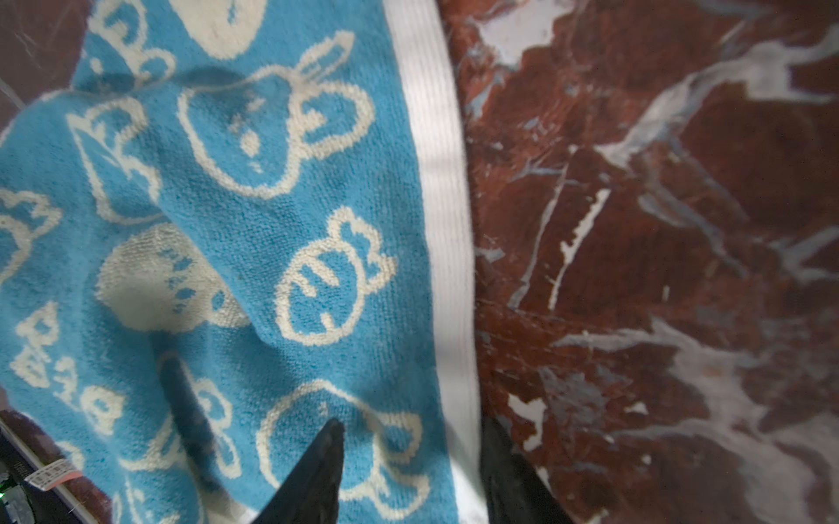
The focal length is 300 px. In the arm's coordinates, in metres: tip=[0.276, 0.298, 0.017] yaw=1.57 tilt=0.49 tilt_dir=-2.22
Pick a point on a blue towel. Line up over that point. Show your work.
Blue towel: at (237, 241)
Where the gripper would land: (407, 428)
Offset right in the image ≈ -0.058 m
Offset up in the image ≈ 0.056 m
Image right, in the arm's axes = (cos(yaw), sin(yaw)) = (cos(1.57), sin(1.57)) = (0.001, 1.000)
Image up, in the arm's axes = (-sin(yaw), cos(yaw)) = (-1.000, 0.001)
Move = offset right · image right + offset up · image up = -0.058 · (0.001, 1.000) + 0.056 · (-1.000, 0.001) = (-0.056, -0.058) m
New position = tip + move = (0.276, 0.298) + (-0.056, -0.058) = (0.220, 0.240) m
Distance to move = √((-0.056)² + (-0.058)²) = 0.081 m
Already lined up (within 0.02 m)? 0.081 ≥ 0.02, so no
